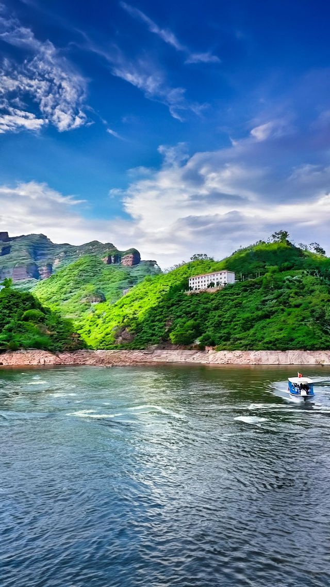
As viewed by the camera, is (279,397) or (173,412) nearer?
(173,412)

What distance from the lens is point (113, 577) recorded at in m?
15.8

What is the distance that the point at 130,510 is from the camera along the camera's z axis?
71.9 ft

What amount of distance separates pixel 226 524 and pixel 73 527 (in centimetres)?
789

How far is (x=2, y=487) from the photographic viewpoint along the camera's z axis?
2500 centimetres

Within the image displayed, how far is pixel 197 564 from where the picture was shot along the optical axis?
54.7 ft

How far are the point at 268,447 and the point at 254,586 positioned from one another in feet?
60.2

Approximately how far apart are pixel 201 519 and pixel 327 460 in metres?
13.1

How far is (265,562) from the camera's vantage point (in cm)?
1658

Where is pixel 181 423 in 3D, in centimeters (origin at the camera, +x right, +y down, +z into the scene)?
(177, 1414, 4209)

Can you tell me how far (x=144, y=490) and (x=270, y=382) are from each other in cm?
5238

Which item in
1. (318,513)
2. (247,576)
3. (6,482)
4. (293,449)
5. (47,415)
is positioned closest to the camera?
(247,576)

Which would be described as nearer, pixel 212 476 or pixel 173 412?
pixel 212 476

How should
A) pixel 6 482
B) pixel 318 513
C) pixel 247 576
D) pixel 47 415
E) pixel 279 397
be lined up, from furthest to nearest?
pixel 279 397, pixel 47 415, pixel 6 482, pixel 318 513, pixel 247 576

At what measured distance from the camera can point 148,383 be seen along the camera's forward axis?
245 feet

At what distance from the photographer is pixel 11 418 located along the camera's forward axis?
146 feet

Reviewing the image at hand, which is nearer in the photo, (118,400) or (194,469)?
(194,469)

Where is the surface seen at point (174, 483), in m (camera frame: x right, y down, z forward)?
(0.60, 12.56, 25.61)

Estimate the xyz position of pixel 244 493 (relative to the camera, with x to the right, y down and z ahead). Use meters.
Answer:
(4.88, 12.23, 23.70)

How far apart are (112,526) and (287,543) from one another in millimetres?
8720

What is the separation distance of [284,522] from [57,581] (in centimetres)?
1139

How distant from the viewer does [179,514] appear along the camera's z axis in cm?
2131

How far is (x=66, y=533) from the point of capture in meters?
19.3
